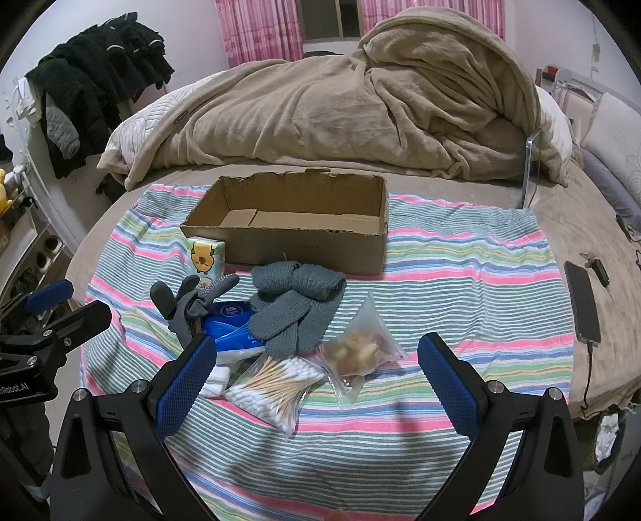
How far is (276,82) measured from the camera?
542 mm

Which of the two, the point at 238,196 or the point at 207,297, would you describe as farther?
the point at 238,196

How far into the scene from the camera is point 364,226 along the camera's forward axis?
335 millimetres

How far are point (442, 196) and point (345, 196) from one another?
0.733ft

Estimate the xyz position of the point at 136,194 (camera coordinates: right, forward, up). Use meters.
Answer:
(-0.527, 0.563, 0.198)

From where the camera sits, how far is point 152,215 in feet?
1.417

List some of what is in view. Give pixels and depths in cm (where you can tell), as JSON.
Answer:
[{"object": "empty open brown cardboard box", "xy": [305, 241], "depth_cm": 25.6}, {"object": "wide bed", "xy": [521, 225], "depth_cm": 30.1}, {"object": "small clear snack bag", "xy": [357, 353]}, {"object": "striped pastel cloth", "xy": [461, 281], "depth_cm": 25.0}]

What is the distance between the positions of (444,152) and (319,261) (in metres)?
0.380

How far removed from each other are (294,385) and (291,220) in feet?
0.781

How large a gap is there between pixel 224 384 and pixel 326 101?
53.0 cm

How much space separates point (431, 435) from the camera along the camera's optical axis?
14.2 cm

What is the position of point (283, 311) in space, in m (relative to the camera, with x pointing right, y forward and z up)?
(-0.032, 0.234, -0.047)

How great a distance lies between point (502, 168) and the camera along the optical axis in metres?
0.423

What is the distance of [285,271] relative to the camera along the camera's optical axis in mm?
253

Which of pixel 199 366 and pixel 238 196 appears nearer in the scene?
pixel 199 366

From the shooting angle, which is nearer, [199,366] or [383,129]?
[199,366]

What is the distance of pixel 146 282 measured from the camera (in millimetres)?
338

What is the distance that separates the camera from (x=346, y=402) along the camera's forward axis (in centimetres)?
19.8
